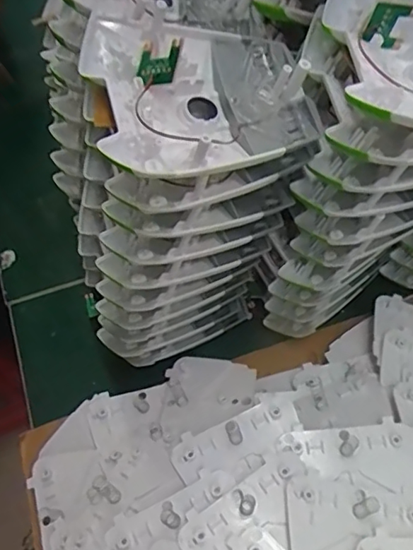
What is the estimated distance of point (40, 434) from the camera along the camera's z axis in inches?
16.27

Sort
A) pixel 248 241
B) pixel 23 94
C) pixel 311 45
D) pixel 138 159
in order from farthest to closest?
pixel 23 94 → pixel 248 241 → pixel 311 45 → pixel 138 159

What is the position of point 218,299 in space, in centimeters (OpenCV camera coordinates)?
(0.9, 1.8, 39.3)

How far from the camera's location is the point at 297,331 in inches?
16.82

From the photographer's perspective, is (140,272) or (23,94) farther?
(23,94)

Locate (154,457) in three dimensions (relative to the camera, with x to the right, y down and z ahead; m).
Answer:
(-0.035, 0.121, 0.357)

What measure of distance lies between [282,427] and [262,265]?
0.440ft

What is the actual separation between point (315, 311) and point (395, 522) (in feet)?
0.54

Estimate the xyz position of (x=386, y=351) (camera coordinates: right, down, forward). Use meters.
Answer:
(0.131, 0.055, 0.388)

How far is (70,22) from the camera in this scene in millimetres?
327

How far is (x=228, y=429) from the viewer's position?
1.138ft

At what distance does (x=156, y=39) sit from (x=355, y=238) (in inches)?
6.34

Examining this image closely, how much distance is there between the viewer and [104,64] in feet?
0.91

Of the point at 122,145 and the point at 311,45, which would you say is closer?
the point at 122,145

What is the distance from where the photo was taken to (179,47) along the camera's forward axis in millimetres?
279

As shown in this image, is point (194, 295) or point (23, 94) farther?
point (23, 94)

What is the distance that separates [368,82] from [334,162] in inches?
2.11

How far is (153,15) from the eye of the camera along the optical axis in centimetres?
28.0

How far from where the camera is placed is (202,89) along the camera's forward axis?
288mm

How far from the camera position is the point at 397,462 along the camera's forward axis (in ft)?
1.05

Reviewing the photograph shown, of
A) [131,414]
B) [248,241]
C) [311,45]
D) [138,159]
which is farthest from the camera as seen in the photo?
[131,414]

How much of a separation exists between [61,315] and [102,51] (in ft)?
0.81

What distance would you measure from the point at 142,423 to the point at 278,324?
5.33 inches
